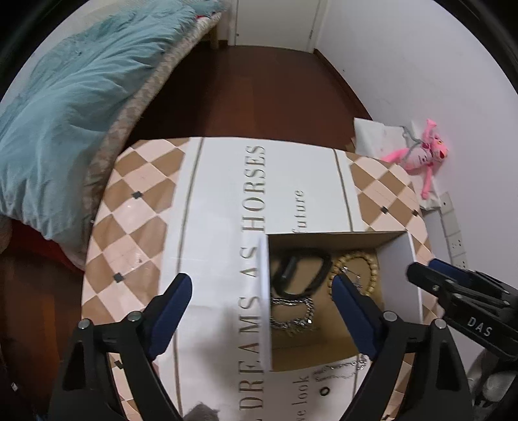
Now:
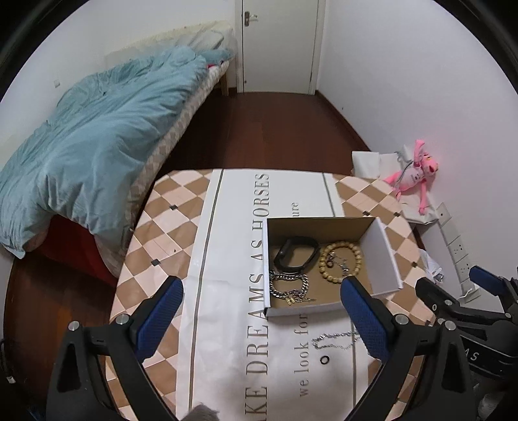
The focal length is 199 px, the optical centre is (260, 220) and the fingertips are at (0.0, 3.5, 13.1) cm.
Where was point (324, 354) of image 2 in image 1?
[325, 386]
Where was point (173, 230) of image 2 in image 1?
[137, 229]
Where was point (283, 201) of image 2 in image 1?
[285, 188]
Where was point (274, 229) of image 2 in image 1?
[278, 244]
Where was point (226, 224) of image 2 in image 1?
[206, 221]
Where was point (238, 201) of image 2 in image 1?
[223, 186]
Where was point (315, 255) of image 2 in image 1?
[323, 270]
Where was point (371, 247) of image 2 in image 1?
[391, 261]
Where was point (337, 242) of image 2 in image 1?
[352, 253]
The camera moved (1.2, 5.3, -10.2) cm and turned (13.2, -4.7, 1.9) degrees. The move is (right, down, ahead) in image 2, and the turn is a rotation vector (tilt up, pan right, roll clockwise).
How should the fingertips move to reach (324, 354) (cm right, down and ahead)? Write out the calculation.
Same point in image 1: (325, 386)
Lens distortion: too large to triangulate
Estimated depth ≈ 21.7 cm
Right of the camera ≈ 8.8 cm
Down from the camera ≈ 18.5 cm
From the fingertips = (right, down, depth) - fingertips = (8.8, 18.5, 21.7) - (0.0, 3.5, 13.1) = (8.8, 15.0, 8.6) cm
Between the fingers? no
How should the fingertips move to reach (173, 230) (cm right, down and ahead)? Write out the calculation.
Same point in image 1: (137, 229)
Lens distortion: large, but it has little effect on this depth
Without the rotation = (137, 229) rotated by (-13.2, 4.7, -1.9) degrees = (155, 279)
Parallax in y = 279 - 230 = 49 px
Pixels from centre = 279 - 220 = 59 px
Depth = (focal length × move down - pixels from centre × move ahead) / parallax = (199 × 5.3 - 59 × (-10.2)) / 49 = (1054.7 - (-601.8)) / 49 = 1656.5 / 49 = 33.8 cm
Right of the camera ≈ -15.8 cm
Down from the camera ≈ 1.8 cm
From the fingertips = (right, down, depth) - fingertips = (-15.8, 1.8, 33.8) - (0.0, 3.5, 13.1) = (-15.8, -1.7, 20.7) cm
Between the fingers? no
